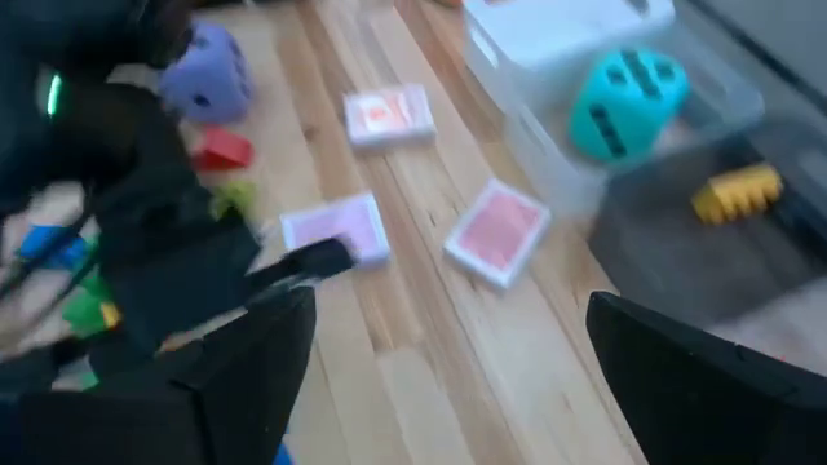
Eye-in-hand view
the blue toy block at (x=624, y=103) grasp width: 7.8cm
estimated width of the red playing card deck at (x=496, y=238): 6.8cm
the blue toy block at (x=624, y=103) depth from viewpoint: 37.0cm
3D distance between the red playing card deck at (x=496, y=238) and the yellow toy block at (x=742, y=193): 22.5cm
